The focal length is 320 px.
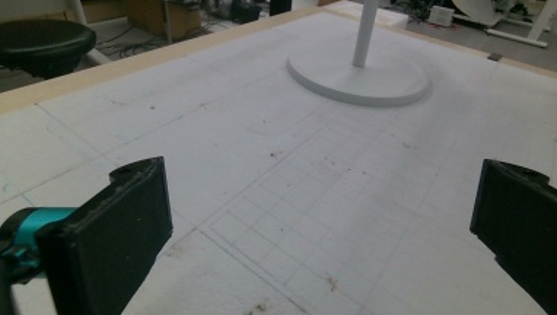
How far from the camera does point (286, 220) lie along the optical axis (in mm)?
249

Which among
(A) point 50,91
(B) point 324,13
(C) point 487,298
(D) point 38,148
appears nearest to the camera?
(C) point 487,298

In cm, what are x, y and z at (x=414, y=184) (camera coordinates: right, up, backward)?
(12.7, -2.5, -29.2)

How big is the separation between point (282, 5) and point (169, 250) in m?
1.502

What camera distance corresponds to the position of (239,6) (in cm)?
242.2

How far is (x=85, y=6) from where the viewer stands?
2.178m

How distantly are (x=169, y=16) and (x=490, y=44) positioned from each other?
2648mm

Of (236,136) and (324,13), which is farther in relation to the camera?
(324,13)

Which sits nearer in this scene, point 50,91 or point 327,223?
point 327,223

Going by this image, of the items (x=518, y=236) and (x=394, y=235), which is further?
(x=394, y=235)

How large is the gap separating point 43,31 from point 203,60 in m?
0.915

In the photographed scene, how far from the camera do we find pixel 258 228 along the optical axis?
0.242 metres

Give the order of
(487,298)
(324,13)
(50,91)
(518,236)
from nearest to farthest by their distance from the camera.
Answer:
(518,236) < (487,298) < (50,91) < (324,13)

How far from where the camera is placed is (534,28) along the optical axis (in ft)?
9.203

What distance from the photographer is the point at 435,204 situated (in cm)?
27.3

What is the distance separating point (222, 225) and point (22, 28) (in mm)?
1231

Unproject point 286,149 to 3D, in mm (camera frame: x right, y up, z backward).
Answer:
(8, 8, -319)

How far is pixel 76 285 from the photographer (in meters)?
0.058

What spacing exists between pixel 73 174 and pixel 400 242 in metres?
0.273

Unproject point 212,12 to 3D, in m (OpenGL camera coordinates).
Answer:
(-0.509, 1.116, -2.428)

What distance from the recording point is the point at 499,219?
0.239ft

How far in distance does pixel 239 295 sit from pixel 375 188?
15.1 centimetres

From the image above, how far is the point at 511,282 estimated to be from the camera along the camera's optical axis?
8.61 inches
